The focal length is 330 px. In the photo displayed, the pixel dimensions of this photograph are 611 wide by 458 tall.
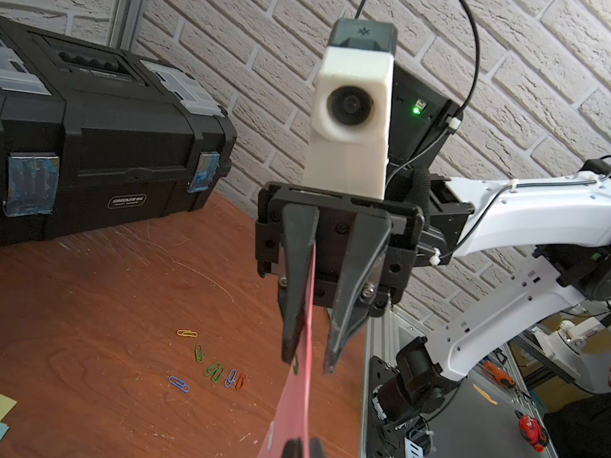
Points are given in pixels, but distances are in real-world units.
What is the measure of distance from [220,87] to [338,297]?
0.647 meters

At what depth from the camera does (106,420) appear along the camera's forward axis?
324 millimetres

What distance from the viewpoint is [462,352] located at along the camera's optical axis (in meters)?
0.450

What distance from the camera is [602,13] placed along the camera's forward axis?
53.6 centimetres

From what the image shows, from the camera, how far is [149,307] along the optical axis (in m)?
0.446

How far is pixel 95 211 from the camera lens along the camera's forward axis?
1.501 feet

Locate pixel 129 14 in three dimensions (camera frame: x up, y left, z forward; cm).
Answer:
(37.4, 33.3, 66.2)

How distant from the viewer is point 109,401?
33.9cm

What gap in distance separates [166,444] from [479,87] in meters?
0.690

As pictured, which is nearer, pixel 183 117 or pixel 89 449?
pixel 89 449

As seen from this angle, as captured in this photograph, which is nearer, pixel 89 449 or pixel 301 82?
pixel 89 449

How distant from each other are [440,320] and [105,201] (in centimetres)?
74.5

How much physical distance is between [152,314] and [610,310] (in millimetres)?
870

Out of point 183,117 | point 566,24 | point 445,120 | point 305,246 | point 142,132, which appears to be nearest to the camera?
point 305,246

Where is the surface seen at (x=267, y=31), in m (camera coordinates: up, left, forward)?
(0.339, 0.071, 0.648)

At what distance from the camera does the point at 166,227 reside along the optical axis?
1.881 ft

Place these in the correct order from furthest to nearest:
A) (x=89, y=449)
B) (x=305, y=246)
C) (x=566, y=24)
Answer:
(x=566, y=24) → (x=89, y=449) → (x=305, y=246)

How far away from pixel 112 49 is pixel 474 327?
0.643 meters

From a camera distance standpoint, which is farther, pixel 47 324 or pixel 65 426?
pixel 47 324

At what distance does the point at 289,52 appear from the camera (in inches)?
25.69

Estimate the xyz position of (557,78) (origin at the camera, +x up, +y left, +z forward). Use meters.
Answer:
(0.232, -0.420, 0.578)

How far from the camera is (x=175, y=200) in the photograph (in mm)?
570

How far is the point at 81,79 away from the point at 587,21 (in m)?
0.725
